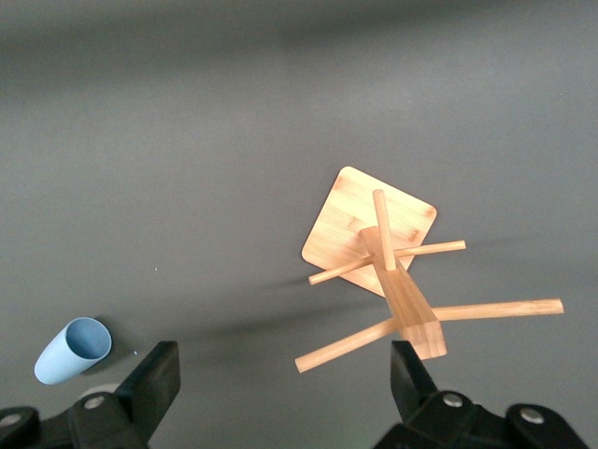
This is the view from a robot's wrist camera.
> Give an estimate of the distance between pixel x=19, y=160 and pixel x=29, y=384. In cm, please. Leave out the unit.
40.6
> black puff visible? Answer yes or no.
No.
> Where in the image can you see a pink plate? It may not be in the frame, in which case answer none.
none
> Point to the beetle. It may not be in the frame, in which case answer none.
none
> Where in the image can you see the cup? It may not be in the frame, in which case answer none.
x=72, y=351
